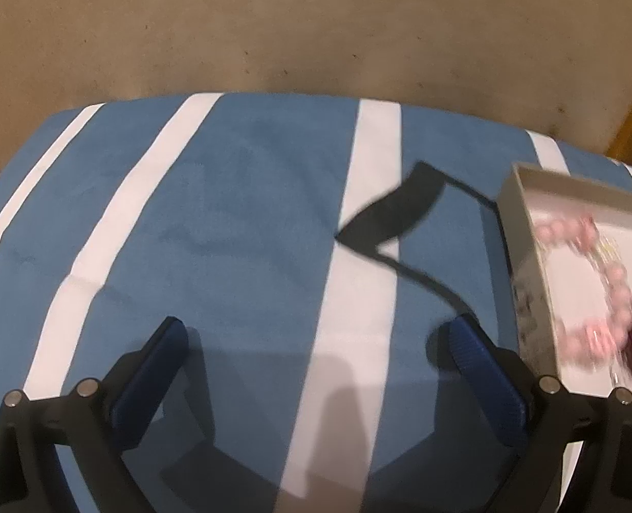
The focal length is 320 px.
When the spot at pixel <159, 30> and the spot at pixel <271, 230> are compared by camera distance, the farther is the spot at pixel <159, 30>.
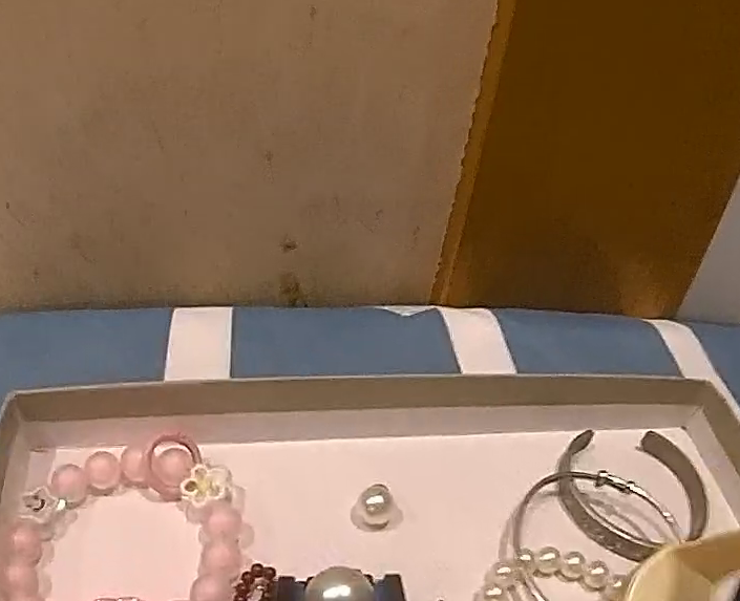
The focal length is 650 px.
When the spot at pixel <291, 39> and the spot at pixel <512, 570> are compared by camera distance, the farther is the spot at pixel <291, 39>.
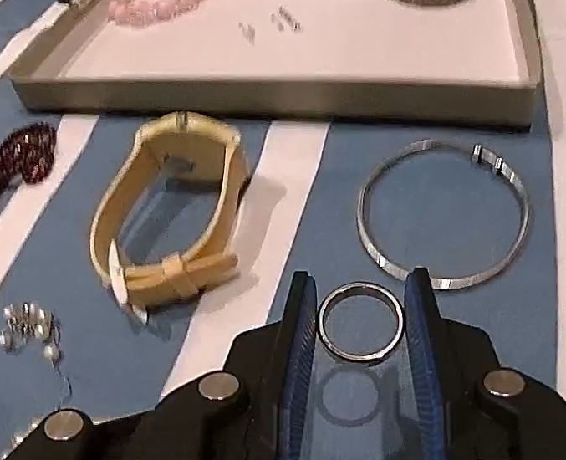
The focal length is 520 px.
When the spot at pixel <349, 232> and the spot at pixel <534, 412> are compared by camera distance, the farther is the spot at pixel <349, 232>.
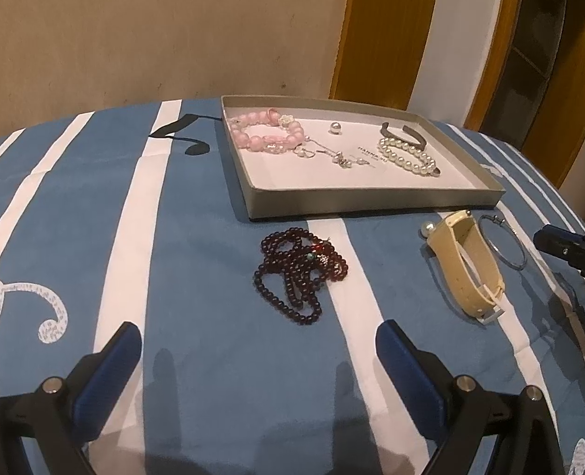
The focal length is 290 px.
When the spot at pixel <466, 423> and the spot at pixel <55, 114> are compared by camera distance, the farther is the spot at pixel <55, 114>.
